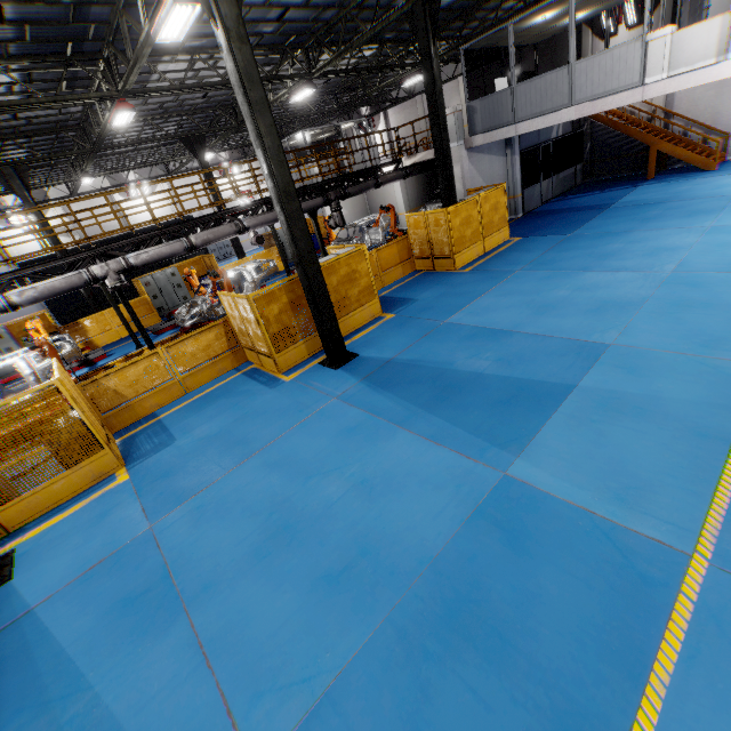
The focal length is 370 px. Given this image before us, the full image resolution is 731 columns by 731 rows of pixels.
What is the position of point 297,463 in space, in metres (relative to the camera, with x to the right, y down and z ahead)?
(-1.20, 1.72, 6.45)

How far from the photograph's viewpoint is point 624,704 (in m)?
2.88

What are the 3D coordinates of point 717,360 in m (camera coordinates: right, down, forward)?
(5.77, -0.08, 5.98)

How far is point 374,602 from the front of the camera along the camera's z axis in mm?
4043

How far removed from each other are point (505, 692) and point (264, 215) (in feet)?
47.4

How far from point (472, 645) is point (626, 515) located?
229 centimetres

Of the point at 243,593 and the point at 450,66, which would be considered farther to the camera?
the point at 450,66

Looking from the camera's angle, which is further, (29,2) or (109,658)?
(29,2)

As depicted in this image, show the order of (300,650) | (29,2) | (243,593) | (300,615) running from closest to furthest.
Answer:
(300,650), (300,615), (243,593), (29,2)

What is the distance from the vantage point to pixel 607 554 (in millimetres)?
3861

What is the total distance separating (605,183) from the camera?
21.0 meters

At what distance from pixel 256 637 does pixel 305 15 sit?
17.4 m

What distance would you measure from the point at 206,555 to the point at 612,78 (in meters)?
16.4

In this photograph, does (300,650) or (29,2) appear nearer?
(300,650)

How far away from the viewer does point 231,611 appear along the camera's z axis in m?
4.38

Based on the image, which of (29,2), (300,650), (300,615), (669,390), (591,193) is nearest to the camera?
(300,650)

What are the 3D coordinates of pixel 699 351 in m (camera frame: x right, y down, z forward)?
(5.76, -0.25, 6.30)

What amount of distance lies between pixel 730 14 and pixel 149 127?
2441cm

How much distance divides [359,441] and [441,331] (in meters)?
4.32

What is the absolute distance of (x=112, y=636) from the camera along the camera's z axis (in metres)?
4.48

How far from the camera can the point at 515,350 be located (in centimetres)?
785

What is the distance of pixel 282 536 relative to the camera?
16.9 ft

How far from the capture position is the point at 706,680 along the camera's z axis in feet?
9.45
